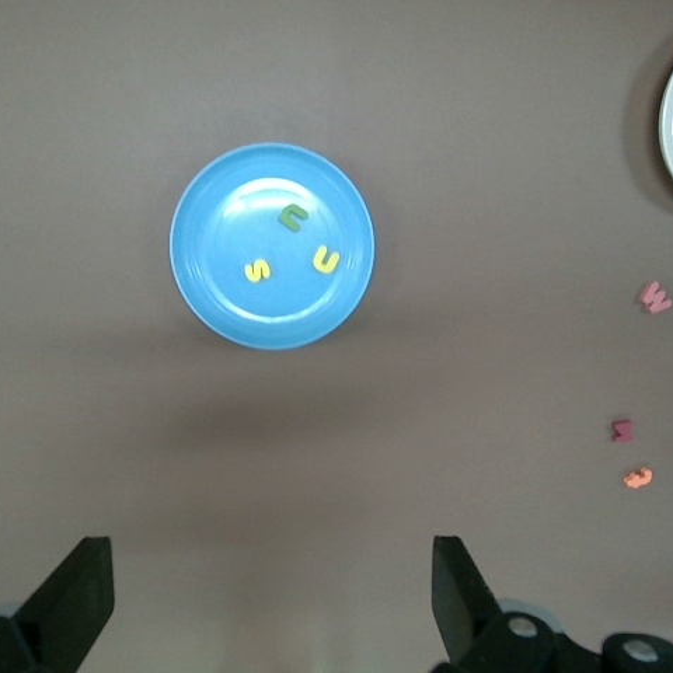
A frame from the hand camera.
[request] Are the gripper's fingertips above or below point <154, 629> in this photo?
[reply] The gripper's fingertips appear above point <154, 629> in the photo.
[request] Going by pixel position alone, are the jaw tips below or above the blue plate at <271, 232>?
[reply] In the shot, the jaw tips are below the blue plate at <271, 232>.
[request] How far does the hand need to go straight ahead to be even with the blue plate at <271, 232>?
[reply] 0.389m along the approach axis.
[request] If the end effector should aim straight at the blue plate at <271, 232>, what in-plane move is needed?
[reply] Move 0.027m left and 0.138m up to align with the blue plate at <271, 232>.
